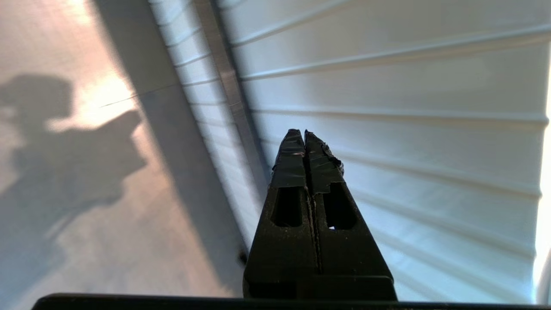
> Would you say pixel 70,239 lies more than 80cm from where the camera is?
no
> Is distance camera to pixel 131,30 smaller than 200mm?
no
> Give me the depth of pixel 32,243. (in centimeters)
34.9cm
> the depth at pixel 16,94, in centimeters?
32.0cm
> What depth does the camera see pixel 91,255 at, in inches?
15.2in
